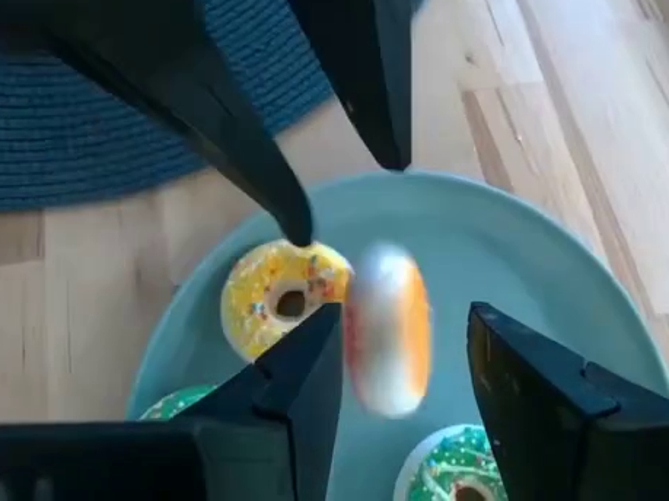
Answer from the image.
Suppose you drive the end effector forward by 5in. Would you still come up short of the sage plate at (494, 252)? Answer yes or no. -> No
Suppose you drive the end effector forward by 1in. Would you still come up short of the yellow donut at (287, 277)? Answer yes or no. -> Yes
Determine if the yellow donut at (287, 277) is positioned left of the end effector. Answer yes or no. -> Yes
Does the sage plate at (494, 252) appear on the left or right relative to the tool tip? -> right
